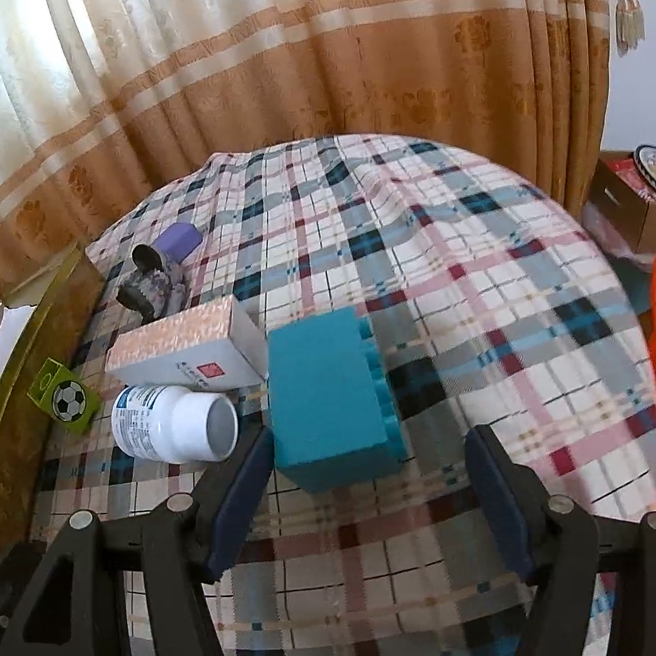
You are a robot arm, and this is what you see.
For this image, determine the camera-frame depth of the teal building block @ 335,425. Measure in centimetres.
The camera is 11.2 centimetres from the teal building block @ 335,425.
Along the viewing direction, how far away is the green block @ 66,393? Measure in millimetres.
It's 163 millimetres away.
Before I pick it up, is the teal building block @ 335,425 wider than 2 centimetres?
Yes.
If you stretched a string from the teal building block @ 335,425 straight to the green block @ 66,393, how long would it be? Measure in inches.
About 7.2 inches.
